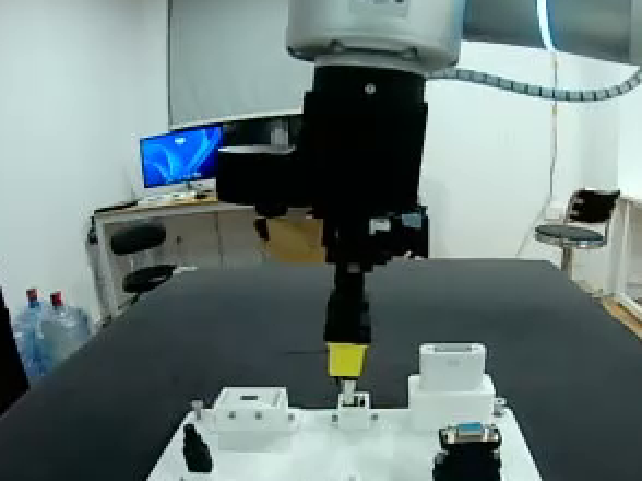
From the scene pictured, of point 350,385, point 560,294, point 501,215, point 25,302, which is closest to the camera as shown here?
point 350,385

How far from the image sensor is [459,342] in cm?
45.0

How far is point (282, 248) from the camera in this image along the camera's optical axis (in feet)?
5.897

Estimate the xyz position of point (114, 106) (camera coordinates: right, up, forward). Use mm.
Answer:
(-1354, 944, 2750)

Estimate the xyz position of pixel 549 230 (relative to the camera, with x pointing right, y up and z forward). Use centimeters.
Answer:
(105.3, 8.5, 197.5)

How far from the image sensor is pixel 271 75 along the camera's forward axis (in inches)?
120.19

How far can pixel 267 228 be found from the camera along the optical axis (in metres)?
1.838

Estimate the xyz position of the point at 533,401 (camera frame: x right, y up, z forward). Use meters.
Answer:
(0.170, -0.124, 0.323)

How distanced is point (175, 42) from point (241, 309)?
3183 mm

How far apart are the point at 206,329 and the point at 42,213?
215.8 cm

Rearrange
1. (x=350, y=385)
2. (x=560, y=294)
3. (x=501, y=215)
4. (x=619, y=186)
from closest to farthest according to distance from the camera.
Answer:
(x=350, y=385) < (x=560, y=294) < (x=619, y=186) < (x=501, y=215)

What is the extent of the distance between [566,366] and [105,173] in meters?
2.889

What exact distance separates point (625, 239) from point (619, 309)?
0.448 meters

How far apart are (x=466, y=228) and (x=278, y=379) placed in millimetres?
2698

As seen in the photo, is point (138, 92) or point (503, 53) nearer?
point (503, 53)

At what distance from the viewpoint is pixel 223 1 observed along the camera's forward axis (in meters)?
3.028

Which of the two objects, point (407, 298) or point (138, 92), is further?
point (138, 92)

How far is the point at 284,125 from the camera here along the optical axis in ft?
10.176

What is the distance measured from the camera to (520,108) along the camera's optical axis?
2.701 m

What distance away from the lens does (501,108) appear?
2.733 metres

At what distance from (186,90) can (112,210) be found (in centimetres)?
110.0

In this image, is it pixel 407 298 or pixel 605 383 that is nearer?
pixel 605 383

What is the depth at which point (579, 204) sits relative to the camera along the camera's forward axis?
6.090 feet
